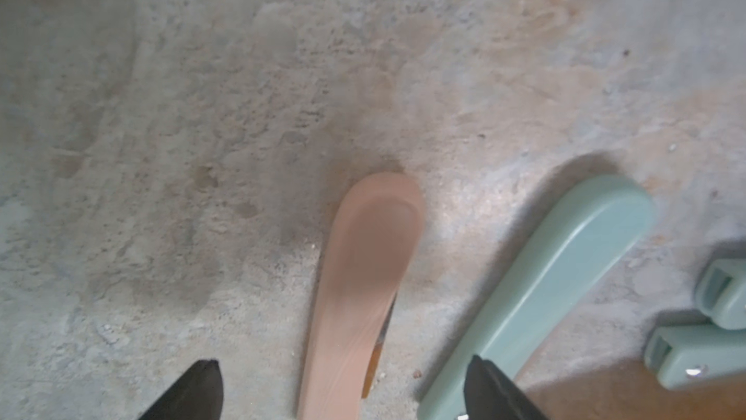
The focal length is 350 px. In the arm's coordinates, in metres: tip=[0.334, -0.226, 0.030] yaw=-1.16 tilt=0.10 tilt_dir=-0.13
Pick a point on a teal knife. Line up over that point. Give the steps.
Teal knife: at (540, 295)
Going straight down, the gripper lands at: (343, 340)
Gap right in the picture: about 0.057 m
Gap up in the picture: about 0.015 m
Picture right, in the arm's axes = (cos(yaw), sin(yaw)) = (cos(-1.16), sin(-1.16)) = (0.399, -0.917)
Picture up, in the arm's axes = (-sin(yaw), cos(yaw)) = (0.917, 0.399)
Move = gap right * picture right + gap up * picture up = 0.057 * (0.399, -0.917) + 0.015 * (0.917, 0.399) = (0.036, -0.046) m
New position = tip + move = (0.334, -0.226) + (0.036, -0.046) = (0.370, -0.272) m
Length of the move = sqrt(0.036^2 + (-0.046)^2) = 0.058 m
Already lined up (within 0.02 m)? 0.058 >= 0.02, so no
